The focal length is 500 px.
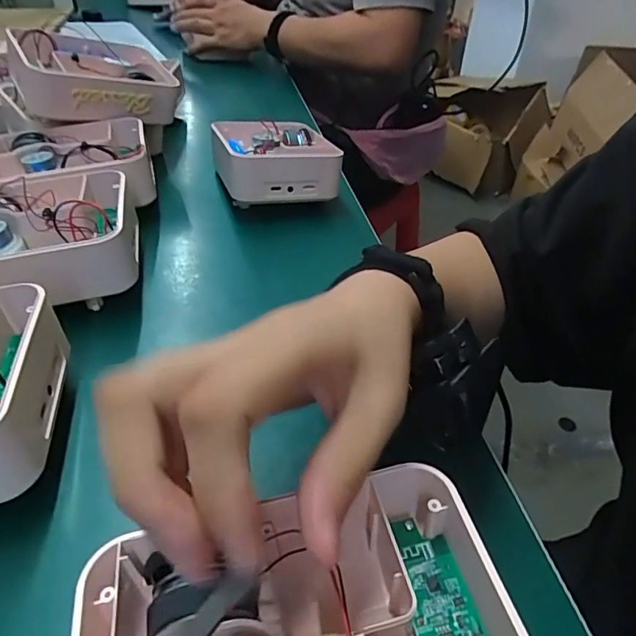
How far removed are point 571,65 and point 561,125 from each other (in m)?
0.648

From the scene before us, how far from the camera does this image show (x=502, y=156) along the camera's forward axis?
1899mm

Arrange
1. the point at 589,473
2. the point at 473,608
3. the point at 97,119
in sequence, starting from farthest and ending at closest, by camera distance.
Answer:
the point at 589,473
the point at 97,119
the point at 473,608

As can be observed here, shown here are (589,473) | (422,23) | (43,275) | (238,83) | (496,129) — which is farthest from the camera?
(496,129)

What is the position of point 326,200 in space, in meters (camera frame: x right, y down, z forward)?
(0.007, -0.104, 0.437)

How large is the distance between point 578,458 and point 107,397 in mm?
1201

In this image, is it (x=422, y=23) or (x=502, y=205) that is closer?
(x=422, y=23)

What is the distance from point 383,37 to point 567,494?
1004 millimetres

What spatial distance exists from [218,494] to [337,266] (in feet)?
1.182

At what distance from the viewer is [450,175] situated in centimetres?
184.6

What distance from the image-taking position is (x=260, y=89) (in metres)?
0.793

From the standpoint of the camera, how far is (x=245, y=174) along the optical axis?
39.8cm

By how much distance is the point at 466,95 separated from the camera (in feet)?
6.409

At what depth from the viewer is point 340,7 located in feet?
2.473

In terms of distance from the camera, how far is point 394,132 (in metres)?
0.848

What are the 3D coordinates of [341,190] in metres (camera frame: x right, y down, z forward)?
(0.021, -0.114, 0.439)

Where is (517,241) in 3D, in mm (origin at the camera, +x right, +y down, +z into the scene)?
(126, -48, 311)

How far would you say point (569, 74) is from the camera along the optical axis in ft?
6.791

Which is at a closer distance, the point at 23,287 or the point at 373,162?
the point at 23,287

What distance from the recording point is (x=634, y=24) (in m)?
2.081

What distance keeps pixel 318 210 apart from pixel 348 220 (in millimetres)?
32

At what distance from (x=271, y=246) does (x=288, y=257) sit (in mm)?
20

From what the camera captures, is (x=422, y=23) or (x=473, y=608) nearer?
(x=473, y=608)
